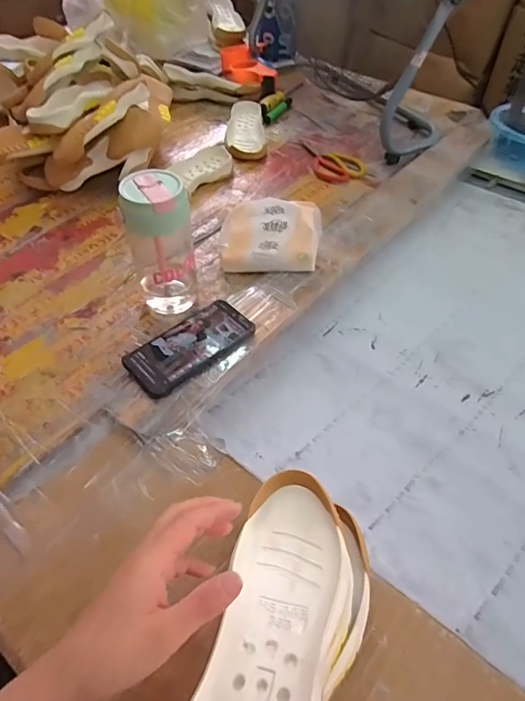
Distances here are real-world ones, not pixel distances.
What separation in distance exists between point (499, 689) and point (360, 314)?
1.605ft

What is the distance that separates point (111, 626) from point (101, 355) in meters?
0.404

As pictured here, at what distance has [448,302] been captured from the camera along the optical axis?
74.4 centimetres

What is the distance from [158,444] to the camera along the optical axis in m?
0.526

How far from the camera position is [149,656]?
0.254 metres

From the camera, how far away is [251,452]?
56.6 centimetres

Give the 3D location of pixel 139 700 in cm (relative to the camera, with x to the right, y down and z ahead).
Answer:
(-10.0, 28.3, 37.0)

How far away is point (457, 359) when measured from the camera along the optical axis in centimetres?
66.9

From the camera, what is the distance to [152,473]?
50.6 centimetres

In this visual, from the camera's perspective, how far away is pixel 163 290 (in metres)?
0.676

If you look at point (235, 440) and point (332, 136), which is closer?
point (235, 440)

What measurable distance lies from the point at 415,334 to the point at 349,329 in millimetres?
100

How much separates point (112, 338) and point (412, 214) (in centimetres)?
58.4

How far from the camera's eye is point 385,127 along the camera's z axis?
0.887 metres

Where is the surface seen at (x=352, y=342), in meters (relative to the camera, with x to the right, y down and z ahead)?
(0.136, -0.012, 0.695)

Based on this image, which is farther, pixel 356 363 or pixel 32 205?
pixel 32 205

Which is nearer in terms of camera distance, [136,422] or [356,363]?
[136,422]

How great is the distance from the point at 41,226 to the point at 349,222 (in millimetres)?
535

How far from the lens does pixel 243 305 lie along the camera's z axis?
65.6 cm

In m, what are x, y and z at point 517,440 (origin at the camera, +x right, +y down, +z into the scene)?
(0.324, 0.114, 0.581)

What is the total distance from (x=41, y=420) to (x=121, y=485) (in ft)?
0.451

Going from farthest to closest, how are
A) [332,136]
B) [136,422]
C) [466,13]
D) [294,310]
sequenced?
1. [466,13]
2. [332,136]
3. [294,310]
4. [136,422]

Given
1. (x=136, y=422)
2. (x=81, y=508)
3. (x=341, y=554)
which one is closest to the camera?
(x=341, y=554)
